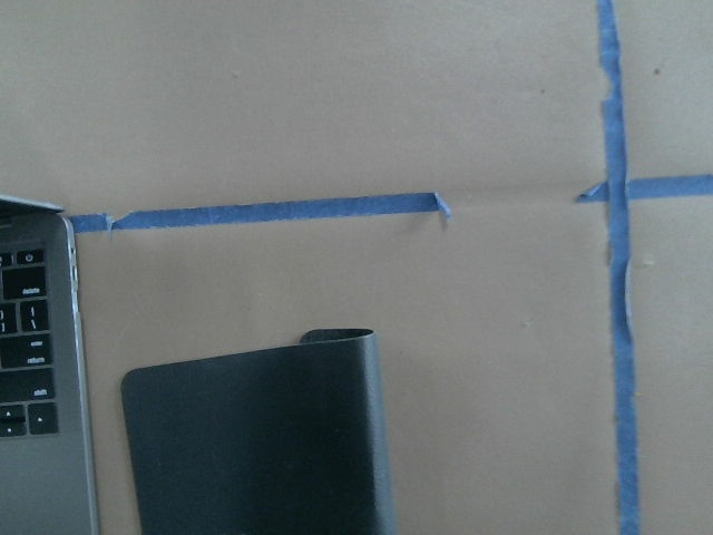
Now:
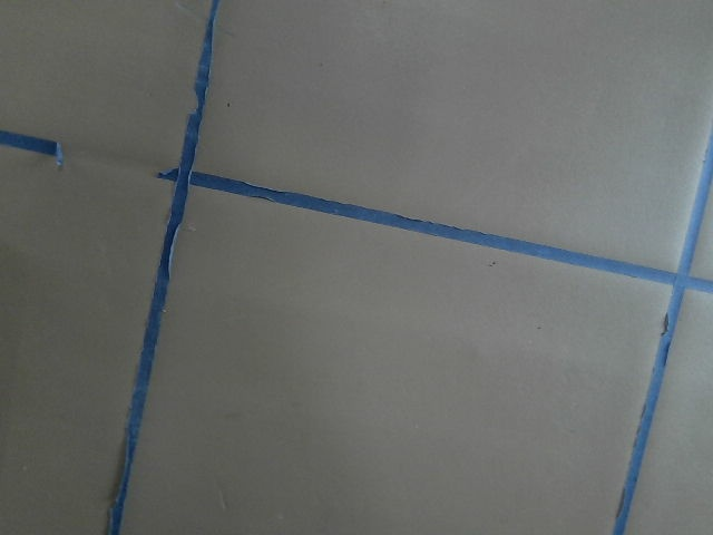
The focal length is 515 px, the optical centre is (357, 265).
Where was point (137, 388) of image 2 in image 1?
[624, 518]
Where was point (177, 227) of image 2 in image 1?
[627, 266]
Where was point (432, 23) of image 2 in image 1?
out of view
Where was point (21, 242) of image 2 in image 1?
[415, 339]
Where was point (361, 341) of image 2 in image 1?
out of view
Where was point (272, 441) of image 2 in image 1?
out of view
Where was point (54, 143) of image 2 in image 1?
[429, 194]
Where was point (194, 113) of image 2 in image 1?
[610, 97]
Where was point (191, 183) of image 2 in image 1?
[630, 197]
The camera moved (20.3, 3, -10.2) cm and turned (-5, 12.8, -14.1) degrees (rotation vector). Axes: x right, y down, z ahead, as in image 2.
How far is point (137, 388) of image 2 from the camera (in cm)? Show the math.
Match in image 1: (624, 518)
Lens distortion: small
Corrected for the turn = (624, 518) rotated by (5, -12.8, 14.1) degrees = (430, 487)
Disparity in x = 430 - 137 = 293 px
Pixels from centre = 430 - 357 = 73 px
Depth = (focal length * move right - pixels from centre * move ahead) / disparity = (515 * 20.3 - 73 * (-10.2)) / 293 = (10454.5 - (-744.6)) / 293 = 11199.1 / 293 = 38.2 cm
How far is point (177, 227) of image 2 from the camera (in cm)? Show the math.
Match in image 1: (627, 266)
Lens distortion: small
Corrected for the turn = (627, 266) rotated by (5, -12.8, 14.1) degrees = (492, 270)
Disparity in x = 492 - 177 = 315 px
Pixels from centre = 492 - 357 = 135 px
Depth = (focal length * move right - pixels from centre * move ahead) / disparity = (515 * 20.3 - 135 * (-10.2)) / 315 = (10454.5 - (-1377)) / 315 = 11831.5 / 315 = 37.6 cm
